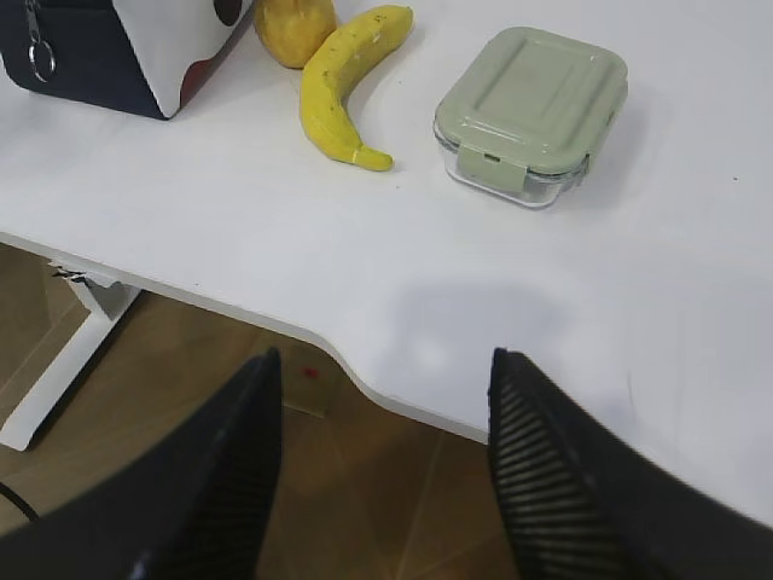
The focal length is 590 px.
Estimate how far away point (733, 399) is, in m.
0.334
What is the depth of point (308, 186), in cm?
42.4
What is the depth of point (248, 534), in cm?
9.6
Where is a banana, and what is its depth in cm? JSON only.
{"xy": [344, 81], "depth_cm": 45.8}
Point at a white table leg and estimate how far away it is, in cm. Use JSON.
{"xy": [62, 361], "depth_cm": 122.2}
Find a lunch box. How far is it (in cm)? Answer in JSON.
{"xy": [533, 111], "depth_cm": 38.5}
